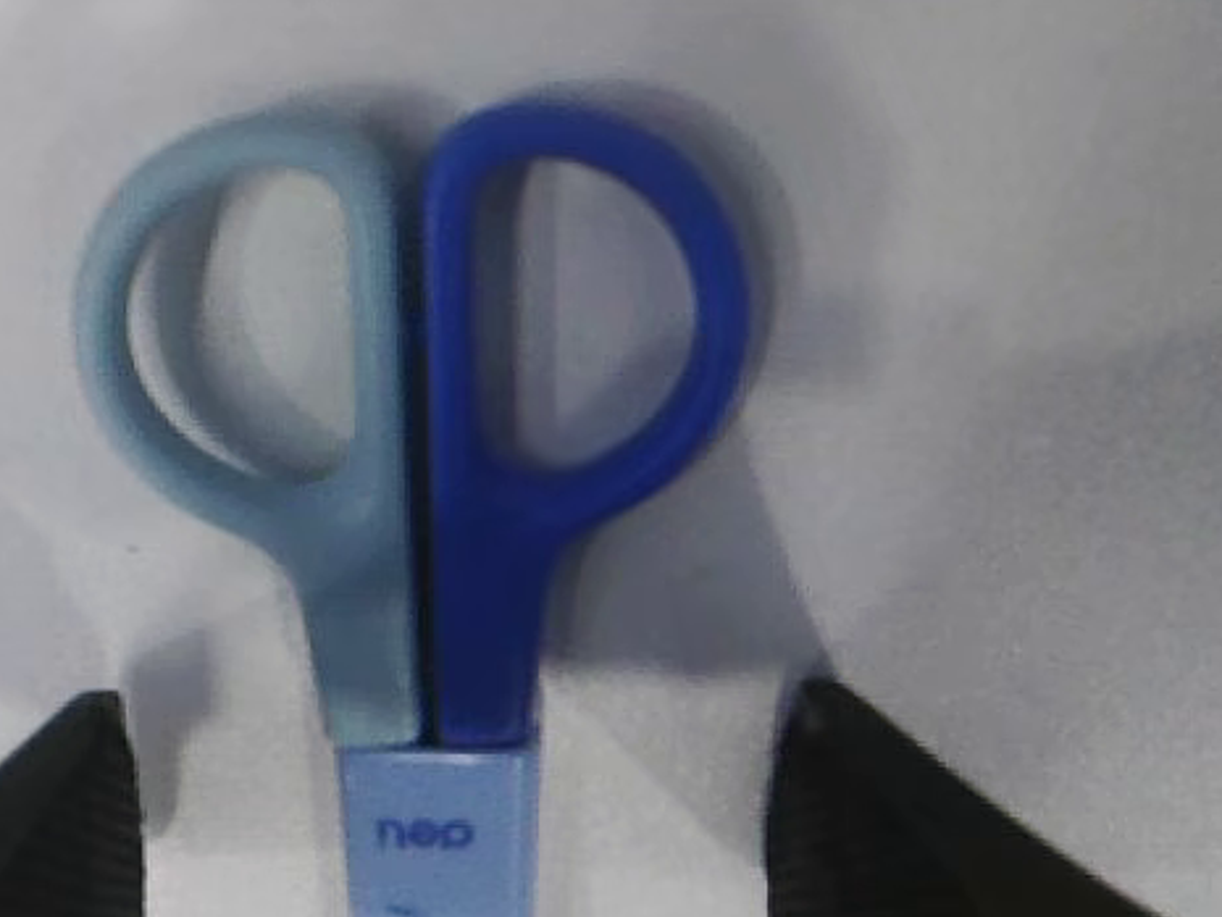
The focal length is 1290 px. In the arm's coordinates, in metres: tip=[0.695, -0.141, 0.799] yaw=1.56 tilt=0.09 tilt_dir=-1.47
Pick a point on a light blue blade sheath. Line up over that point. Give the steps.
Light blue blade sheath: at (440, 897)
Spot straight below the gripper: (447, 722)
Error right in the image ≈ 0.000 m
Error up in the image ≈ -0.013 m
Image right, in the arm's axes = (cos(yaw), sin(yaw)) = (cos(1.56), sin(1.56)) = (0.011, 1.000)
Image up, in the arm's axes = (-sin(yaw), cos(yaw)) = (-1.000, 0.011)
Move = error right · image right + error up · image up = 0.000 · (0.011, 1.000) + (-0.013) · (-1.000, 0.011) = (0.013, 0.000) m
Goal = tip + move = (0.695, -0.141) + (0.013, 0.000) = (0.708, -0.141) m
Distance to move = √(0.013² + 0.000²) = 0.013 m
Lined up to begin with (within 0.02 m)? 0.013 < 0.02, so yes
